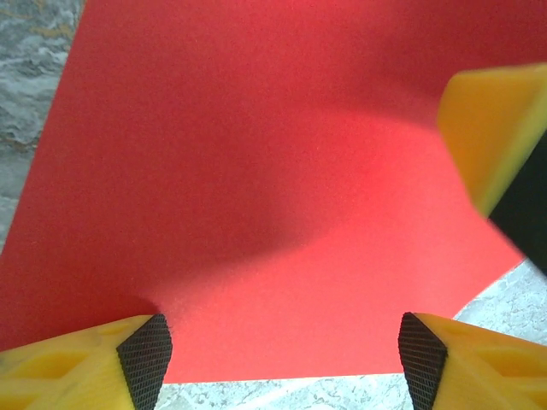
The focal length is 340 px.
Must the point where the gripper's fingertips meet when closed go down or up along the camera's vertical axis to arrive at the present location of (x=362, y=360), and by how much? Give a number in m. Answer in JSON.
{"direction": "down", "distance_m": 0.034}

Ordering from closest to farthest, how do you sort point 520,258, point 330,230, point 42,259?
point 42,259
point 330,230
point 520,258

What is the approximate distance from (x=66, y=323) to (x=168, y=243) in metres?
0.03

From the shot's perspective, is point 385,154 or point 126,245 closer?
point 126,245

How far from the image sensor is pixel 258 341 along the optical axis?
11.4 cm

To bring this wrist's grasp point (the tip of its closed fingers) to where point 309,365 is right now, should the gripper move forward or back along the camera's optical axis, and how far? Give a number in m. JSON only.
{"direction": "forward", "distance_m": 0.038}

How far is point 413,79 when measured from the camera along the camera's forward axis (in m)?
0.13

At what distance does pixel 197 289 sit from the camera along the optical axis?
97mm

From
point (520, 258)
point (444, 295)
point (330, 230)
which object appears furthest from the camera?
point (520, 258)

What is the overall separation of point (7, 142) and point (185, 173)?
37 mm

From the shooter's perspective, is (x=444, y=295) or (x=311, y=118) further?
(x=444, y=295)

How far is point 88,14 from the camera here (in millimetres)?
70

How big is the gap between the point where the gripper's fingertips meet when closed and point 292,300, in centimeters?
2.6

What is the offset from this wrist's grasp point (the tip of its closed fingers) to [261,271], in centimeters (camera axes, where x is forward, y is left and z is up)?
(1.5, 0.7, 1.4)

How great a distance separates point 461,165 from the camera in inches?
3.53

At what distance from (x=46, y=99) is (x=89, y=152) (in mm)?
13

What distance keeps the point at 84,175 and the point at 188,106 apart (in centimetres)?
3.0

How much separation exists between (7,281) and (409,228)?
13.8 centimetres

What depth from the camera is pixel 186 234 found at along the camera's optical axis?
9.2 centimetres

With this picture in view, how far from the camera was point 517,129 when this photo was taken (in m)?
0.07

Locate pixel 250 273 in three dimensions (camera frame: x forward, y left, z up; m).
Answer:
(0.106, 0.008, -0.022)

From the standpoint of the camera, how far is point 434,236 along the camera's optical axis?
0.16 meters

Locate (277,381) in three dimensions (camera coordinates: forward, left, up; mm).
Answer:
(123, 0, -65)

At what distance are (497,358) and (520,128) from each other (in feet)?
0.16

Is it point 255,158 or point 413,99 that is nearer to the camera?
point 255,158

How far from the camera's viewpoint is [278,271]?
0.367 feet

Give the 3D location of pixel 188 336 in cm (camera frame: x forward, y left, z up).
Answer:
(9.9, 2.6, -3.9)
